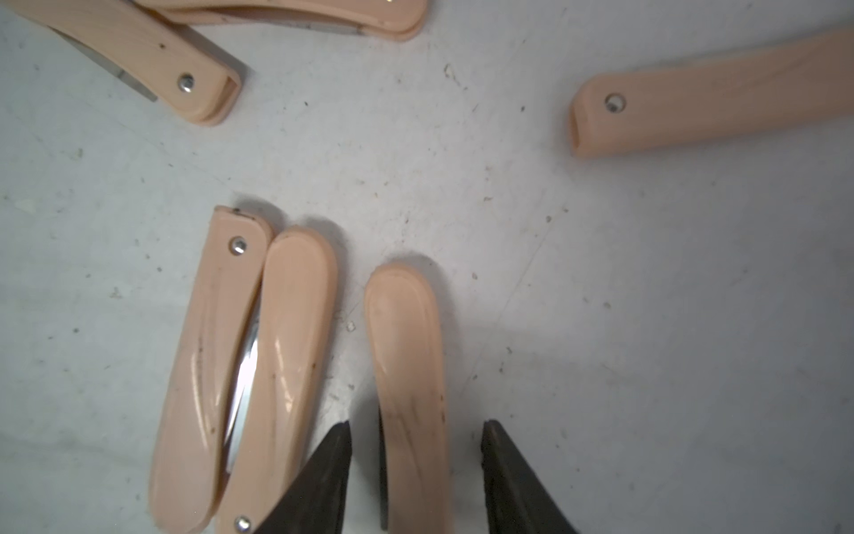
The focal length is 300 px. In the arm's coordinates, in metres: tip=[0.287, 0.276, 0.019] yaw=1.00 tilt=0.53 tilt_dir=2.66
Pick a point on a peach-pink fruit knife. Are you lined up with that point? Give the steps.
Peach-pink fruit knife: at (407, 351)
Going straight down, the gripper lands at: (418, 437)
Gap right in the image ≈ -0.004 m
Gap up in the image ≈ 0.026 m
Image right, in the arm's axes = (cos(yaw), sin(yaw)) = (cos(1.00), sin(1.00)) = (0.540, 0.841)
Image up, in the arm's axes = (-sin(yaw), cos(yaw)) = (-0.841, 0.540)
Move = gap right × image right + gap up × image up = -0.004 × (0.540, 0.841) + 0.026 × (-0.841, 0.540) = (-0.024, 0.011) m
Target = tip + move = (0.287, 0.276) + (-0.024, 0.011) = (0.263, 0.287) m
Length of the move = √((-0.024)² + 0.011²) = 0.026 m
Lined up (within 0.02 m)? 0.026 ≥ 0.02, so no
